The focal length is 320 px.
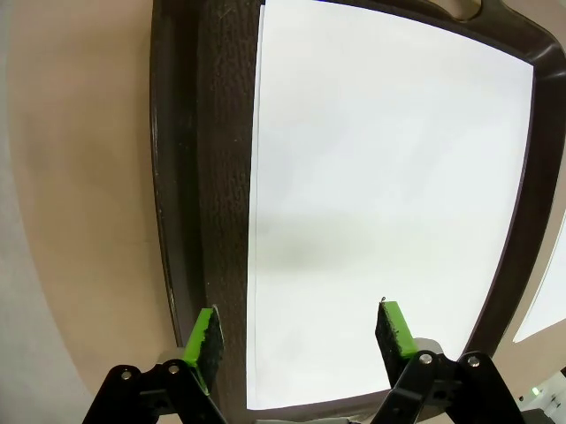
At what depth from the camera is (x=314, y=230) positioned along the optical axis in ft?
0.633

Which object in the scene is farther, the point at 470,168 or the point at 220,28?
the point at 470,168

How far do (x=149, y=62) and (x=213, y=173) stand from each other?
68 mm

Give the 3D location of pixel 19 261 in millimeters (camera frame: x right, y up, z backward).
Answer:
(-179, -23, -158)

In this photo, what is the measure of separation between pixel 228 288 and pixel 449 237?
0.536ft

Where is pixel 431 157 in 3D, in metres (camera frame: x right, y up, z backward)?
(0.092, 0.045, -0.189)

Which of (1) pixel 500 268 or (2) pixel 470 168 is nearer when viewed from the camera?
(2) pixel 470 168

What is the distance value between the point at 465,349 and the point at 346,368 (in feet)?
0.472

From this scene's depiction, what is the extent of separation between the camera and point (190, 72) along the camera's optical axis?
14.2cm

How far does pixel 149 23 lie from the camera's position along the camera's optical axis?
0.418 ft

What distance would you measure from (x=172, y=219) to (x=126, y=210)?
3.1 cm

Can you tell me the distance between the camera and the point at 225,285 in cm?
19.6

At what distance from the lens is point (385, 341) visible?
0.407ft

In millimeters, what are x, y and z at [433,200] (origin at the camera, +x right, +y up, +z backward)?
(100, 19, -202)

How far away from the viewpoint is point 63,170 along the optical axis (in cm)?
14.6

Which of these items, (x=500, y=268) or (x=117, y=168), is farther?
(x=500, y=268)

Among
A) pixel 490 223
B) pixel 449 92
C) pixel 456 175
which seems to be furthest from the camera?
pixel 490 223

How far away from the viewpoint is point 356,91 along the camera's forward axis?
16.4cm

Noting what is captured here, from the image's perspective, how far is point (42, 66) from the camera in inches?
4.72

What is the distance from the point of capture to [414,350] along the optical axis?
0.103 meters

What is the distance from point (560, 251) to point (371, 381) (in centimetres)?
26.5

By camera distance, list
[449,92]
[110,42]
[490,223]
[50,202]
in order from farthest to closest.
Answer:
[490,223], [449,92], [50,202], [110,42]

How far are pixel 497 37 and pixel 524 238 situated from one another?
16.6 cm
